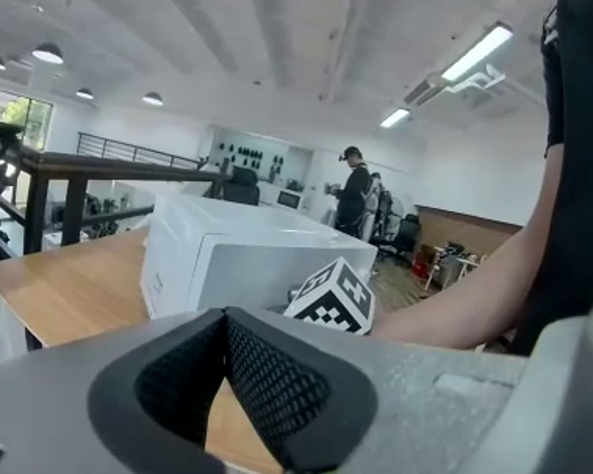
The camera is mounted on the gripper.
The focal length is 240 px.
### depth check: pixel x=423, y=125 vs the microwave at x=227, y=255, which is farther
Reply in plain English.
From the camera's viewpoint, the farther of pixel x=423, y=125 and the microwave at x=227, y=255 is pixel x=423, y=125.

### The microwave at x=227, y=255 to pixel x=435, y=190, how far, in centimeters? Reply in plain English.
Measured point to point, the microwave at x=227, y=255 and pixel x=435, y=190 are 547.6 cm apart.

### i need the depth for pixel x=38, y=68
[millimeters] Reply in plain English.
The z-distance from the camera to pixel x=38, y=68 is 2480 mm.

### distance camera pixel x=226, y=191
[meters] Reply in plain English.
Pixel x=226, y=191 lies at roughly 1.971 m from the camera.

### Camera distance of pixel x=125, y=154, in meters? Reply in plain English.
The depth of pixel x=125, y=154 is 4.696 m.

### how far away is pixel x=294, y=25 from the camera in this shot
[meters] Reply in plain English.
From the viewpoint of this photo, pixel x=294, y=25 is 2.896 m away.

